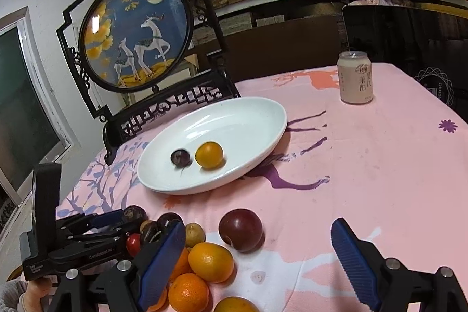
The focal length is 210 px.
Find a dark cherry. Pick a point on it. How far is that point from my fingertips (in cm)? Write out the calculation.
Where the fingertips would meet: at (261, 223), depth ≈ 12.9 cm
Dark cherry: at (241, 226), depth ≈ 17.7 cm
Forward = object depth − fingertip depth = 17.7 − 12.9 = 4.8 cm
Right of the fingertips ≈ -1.8 cm
Down from the fingertips ≈ 1.7 cm
Total distance = √(forward² + right² + down²) = √(4.8² + (-1.8)² + 1.7²) = 5.4 cm
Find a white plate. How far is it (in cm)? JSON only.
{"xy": [248, 127], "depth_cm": 36.4}
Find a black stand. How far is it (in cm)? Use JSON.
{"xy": [210, 86], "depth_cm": 49.5}
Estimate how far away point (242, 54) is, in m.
1.078
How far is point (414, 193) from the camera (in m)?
0.175
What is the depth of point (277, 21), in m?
0.962
